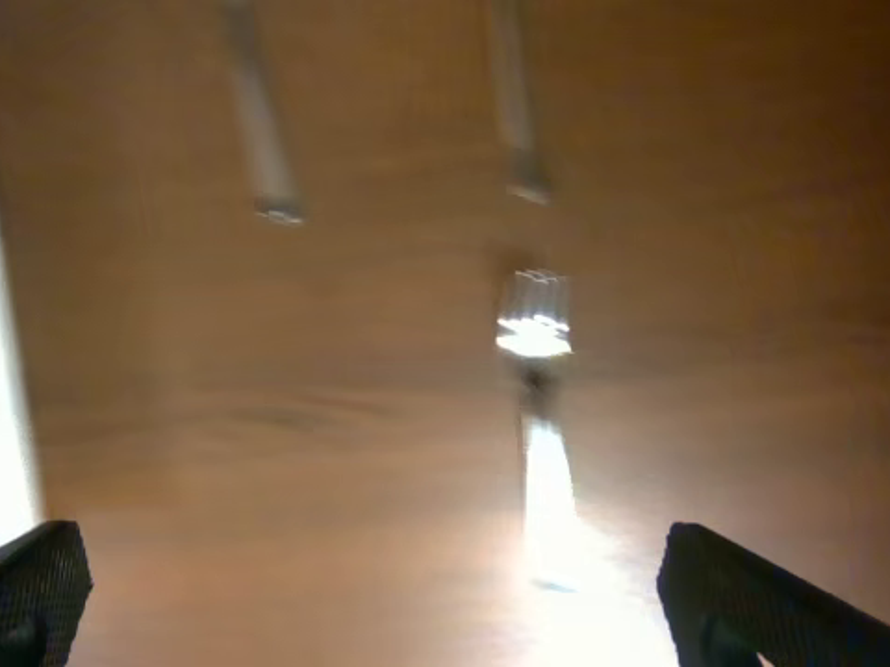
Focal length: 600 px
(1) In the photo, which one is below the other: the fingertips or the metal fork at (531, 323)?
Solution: The fingertips appear below the metal fork at (531, 323) in the photo.
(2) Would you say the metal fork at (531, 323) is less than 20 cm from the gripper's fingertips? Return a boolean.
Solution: False
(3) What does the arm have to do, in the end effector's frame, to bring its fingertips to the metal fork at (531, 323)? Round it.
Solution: It's 9 cm to the right, 6 cm down and 23 cm forward in the gripper's frame.
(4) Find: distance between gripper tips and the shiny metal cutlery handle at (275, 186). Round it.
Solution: Estimated at 26 cm.
